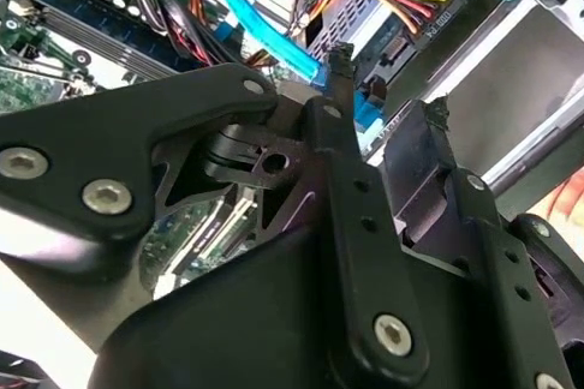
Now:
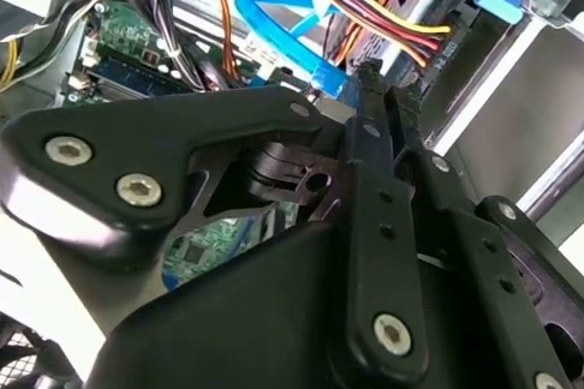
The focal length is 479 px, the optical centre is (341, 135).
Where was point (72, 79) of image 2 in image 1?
[13, 4]
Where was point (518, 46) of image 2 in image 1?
[507, 22]
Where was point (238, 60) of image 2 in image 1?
[205, 3]
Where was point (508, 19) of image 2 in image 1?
out of view
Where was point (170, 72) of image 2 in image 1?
[126, 8]
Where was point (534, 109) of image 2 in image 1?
[502, 84]
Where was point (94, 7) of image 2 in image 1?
out of view
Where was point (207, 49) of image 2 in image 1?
out of view
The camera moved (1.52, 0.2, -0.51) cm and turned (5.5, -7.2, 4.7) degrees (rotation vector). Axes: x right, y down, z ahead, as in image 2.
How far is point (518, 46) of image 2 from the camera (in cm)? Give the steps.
In image 1: (507, 22)
Lens distortion: small
Corrected for the turn = (507, 22) rotated by (-5.5, 7.2, -4.7) degrees = (565, 49)
Parallax in x = 565 − 518 = 47 px
Pixels from centre = 565 − 341 = 224 px
Depth = (focal length × move right − pixels from centre × move ahead) ÷ parallax = (479 × 1.52 − 224 × (-0.51)) ÷ 47 = (728.08 − (-114.24)) ÷ 47 = 842.32 ÷ 47 = 17.9 cm
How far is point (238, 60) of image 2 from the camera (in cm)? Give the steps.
In image 1: (205, 3)
Lens distortion: small
Corrected for the turn = (205, 3) rotated by (-5.5, 7.2, -4.7) degrees = (262, 63)
Parallax in x = 262 − 238 = 24 px
Pixels from centre = 262 − 341 = -79 px
Depth = (focal length × move right − pixels from centre × move ahead) ÷ parallax = (479 × 1.52 − (-79) × (-0.51)) ÷ 24 = (728.08 − 40.29) ÷ 24 = 687.79 ÷ 24 = 28.7 cm
